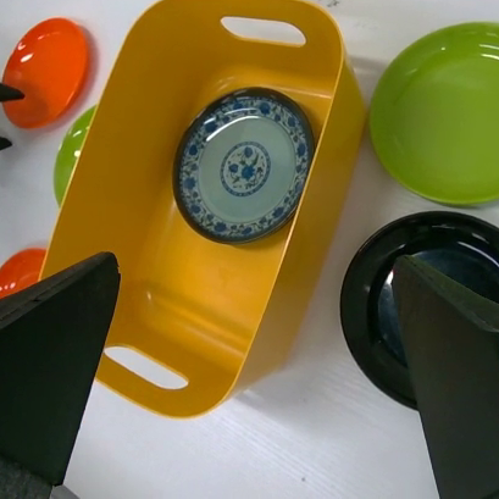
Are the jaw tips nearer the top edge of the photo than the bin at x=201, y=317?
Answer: yes
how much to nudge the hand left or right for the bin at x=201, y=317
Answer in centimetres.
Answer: 6.2 cm left
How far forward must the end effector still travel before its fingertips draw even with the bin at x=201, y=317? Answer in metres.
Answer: 0.130 m
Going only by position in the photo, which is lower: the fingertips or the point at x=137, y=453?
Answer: the point at x=137, y=453
